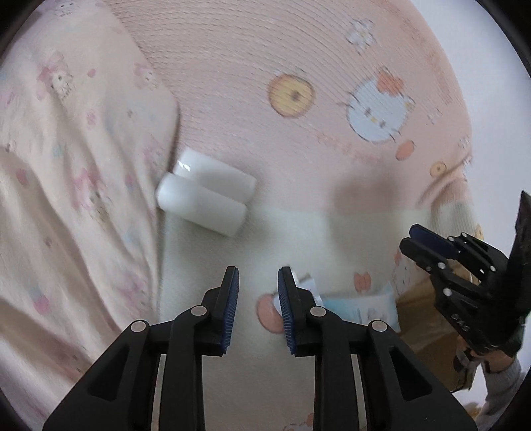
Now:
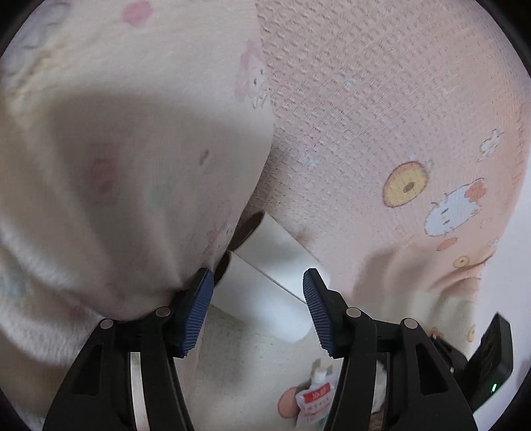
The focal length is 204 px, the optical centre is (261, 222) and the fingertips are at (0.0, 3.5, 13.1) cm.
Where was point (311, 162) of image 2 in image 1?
[208, 108]
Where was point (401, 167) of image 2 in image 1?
[273, 83]
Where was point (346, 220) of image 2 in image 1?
[257, 138]
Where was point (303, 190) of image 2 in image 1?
[212, 127]
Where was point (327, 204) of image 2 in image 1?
[234, 130]
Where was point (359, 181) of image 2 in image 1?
[247, 106]
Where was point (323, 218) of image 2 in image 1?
[236, 141]
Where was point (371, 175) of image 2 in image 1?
[253, 98]
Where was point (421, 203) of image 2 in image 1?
[326, 107]
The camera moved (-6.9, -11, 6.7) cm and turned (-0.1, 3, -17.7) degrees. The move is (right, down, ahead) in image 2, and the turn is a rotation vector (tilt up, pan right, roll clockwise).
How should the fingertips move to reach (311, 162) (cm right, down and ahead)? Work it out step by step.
In image 1: (208, 108)
Lens distortion: too large to triangulate
Depth ≈ 14.1 cm
Right of the camera ≈ 3.6 cm
Down from the camera ≈ -4.3 cm
Offset = (right, down, depth) - fingertips = (3.6, -4.3, 14.1) - (0.0, 3.5, 13.1) = (3.6, -7.8, 1.0) cm
Between the fingers? no
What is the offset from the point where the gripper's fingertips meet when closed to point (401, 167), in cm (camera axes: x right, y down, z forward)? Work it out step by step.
In image 1: (273, 83)
Lens distortion: too large to triangulate
Depth ≈ 14.9 cm
Right of the camera ≈ 12.6 cm
Down from the camera ≈ -5.0 cm
Offset = (right, down, depth) - fingertips = (12.6, -5.0, 14.9) - (0.0, 3.5, 13.1) = (12.6, -8.5, 1.8) cm
Between the fingers? no
